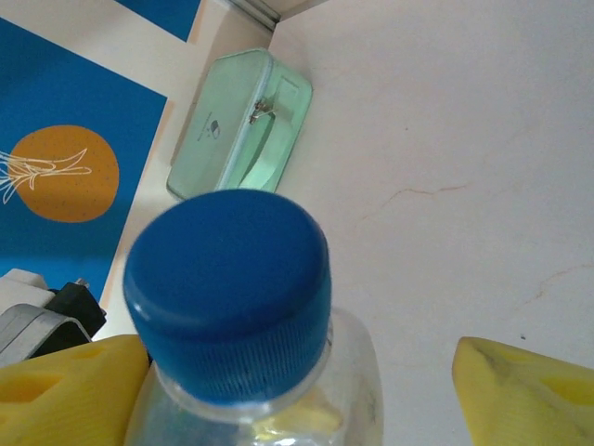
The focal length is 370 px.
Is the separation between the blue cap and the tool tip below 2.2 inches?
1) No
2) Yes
2
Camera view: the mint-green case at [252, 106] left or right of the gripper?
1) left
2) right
1
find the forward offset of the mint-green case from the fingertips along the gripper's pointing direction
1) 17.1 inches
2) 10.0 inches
1
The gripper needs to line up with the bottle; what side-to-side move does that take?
left by 0.3 inches
